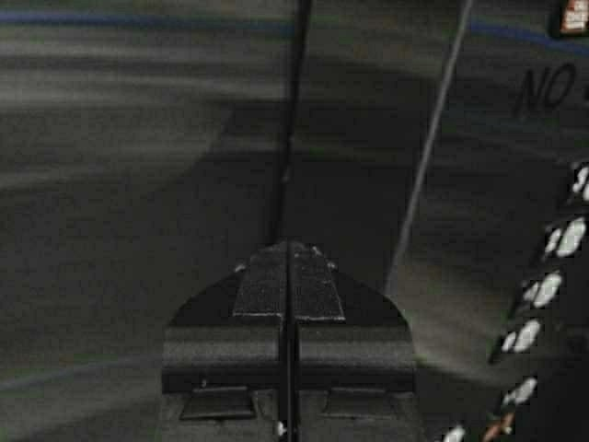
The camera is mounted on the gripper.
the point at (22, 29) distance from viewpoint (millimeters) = 195
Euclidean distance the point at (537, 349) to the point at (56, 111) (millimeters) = 345
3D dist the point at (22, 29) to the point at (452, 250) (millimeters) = 186
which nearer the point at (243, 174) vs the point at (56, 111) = point at (56, 111)
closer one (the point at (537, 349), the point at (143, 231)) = point at (143, 231)
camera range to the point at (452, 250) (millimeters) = 268
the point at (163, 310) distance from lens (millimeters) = 289
